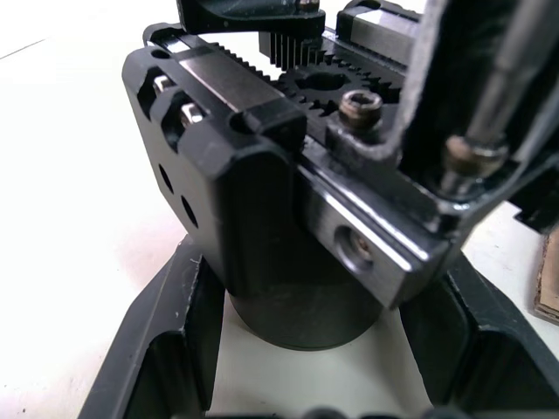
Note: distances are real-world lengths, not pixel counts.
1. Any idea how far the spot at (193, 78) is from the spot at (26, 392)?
3.3 in
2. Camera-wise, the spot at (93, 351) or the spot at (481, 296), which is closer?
The spot at (481, 296)
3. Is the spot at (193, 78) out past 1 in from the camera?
Yes
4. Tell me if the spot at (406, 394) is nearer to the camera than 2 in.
No
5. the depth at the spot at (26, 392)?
3.2 in
